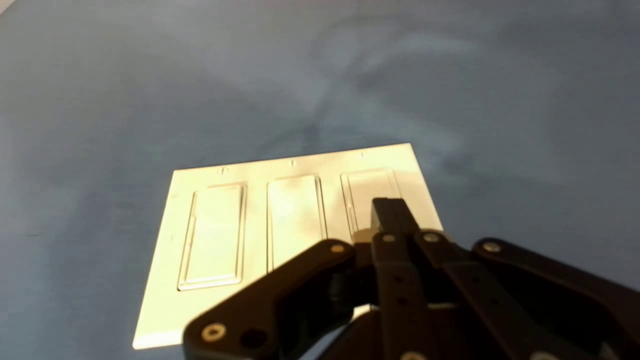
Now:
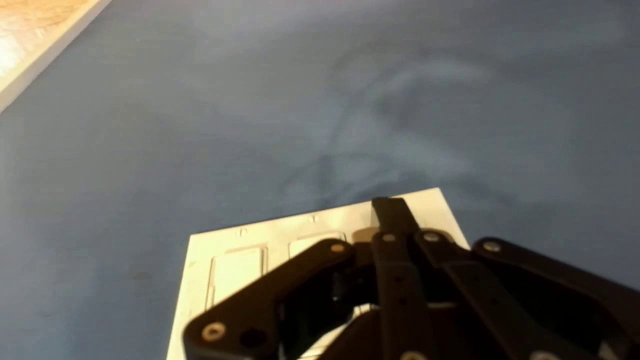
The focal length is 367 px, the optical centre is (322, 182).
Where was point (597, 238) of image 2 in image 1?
[540, 199]
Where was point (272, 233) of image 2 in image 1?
[252, 174]
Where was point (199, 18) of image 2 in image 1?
out of view
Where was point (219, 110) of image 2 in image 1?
[204, 57]
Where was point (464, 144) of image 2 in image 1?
[437, 109]
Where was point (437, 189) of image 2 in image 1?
[408, 145]
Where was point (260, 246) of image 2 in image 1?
[240, 184]
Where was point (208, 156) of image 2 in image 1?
[193, 100]
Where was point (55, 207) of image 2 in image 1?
[35, 137]
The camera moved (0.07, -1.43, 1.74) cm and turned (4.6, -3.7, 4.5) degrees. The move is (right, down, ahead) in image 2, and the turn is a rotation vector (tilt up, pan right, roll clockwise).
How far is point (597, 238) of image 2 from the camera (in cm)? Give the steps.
Same point in image 1: (540, 199)
Lens distortion: small
Corrected for the turn = (540, 199) rotated by (-4.6, 3.7, -4.5) degrees = (577, 211)
Shift in y = 211 - 238 = -27 px
Pixels from centre = 211 - 182 = 29 px
Depth = (focal length * move down - pixels from centre * move ahead) / shift = (367 * (-1.43) - 29 * 1.74) / (-27) = (-524.81 - 50.46) / (-27) = -575.27 / (-27) = 21.3 cm
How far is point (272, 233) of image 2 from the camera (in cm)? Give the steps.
Same point in image 1: (252, 174)
Lens distortion: small
Corrected for the turn = (252, 174) rotated by (-4.6, 3.7, -4.5) degrees = (277, 208)
Shift in y = 208 - 233 = -25 px
Pixels from centre = 208 - 182 = 26 px
Depth = (focal length * move down - pixels from centre * move ahead) / shift = (367 * (-1.43) - 26 * 1.74) / (-25) = (-524.81 - 45.24) / (-25) = -570.05 / (-25) = 22.8 cm
